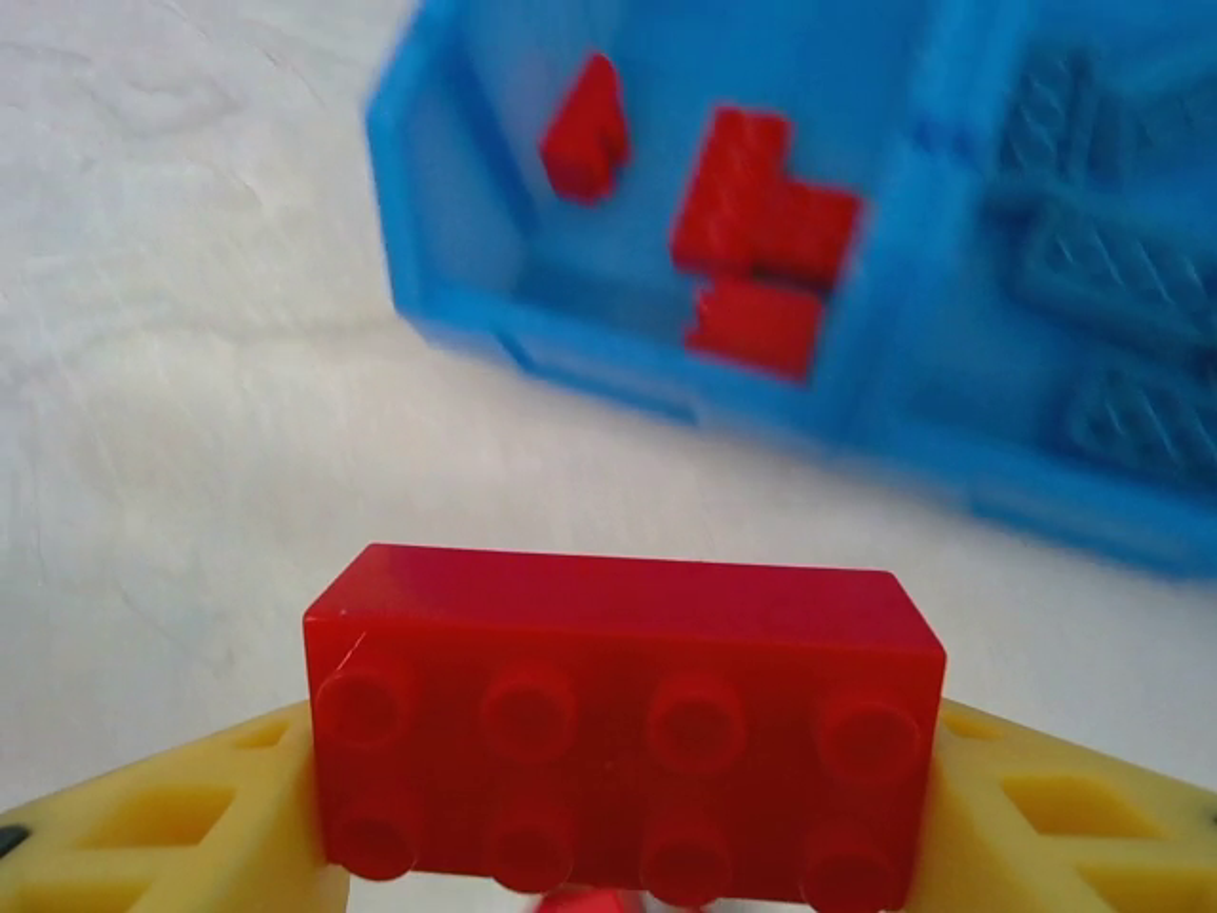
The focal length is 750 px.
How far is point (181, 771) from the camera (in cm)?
7.1
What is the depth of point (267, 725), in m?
0.080
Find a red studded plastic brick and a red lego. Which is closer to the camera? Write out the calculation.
Red studded plastic brick: pixel (691, 733), depth ≈ 7.0 cm
Red lego: pixel (584, 147), depth ≈ 28.7 cm
Comparison: 7.0 < 28.7
Answer: red studded plastic brick
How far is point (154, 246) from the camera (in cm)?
34.6
